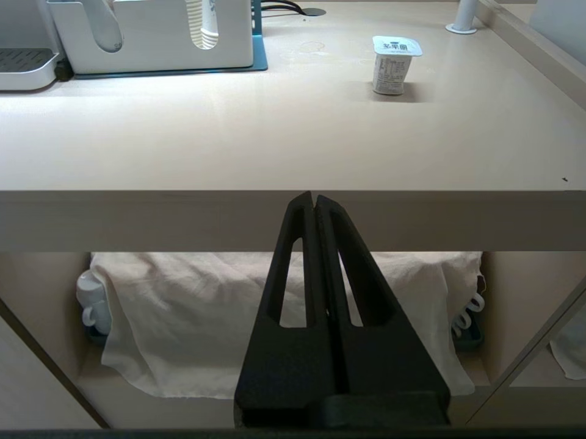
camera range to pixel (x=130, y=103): 541 mm.
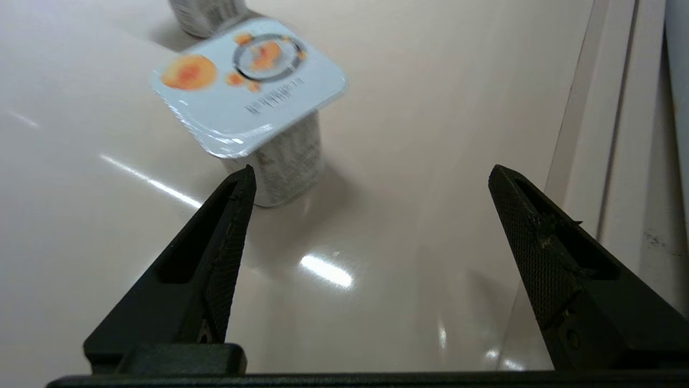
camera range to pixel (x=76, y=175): 201 mm.
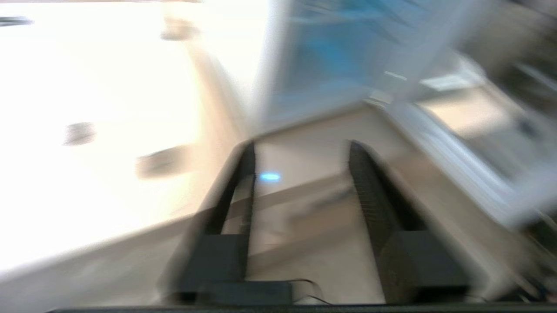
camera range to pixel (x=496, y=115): 867 mm.
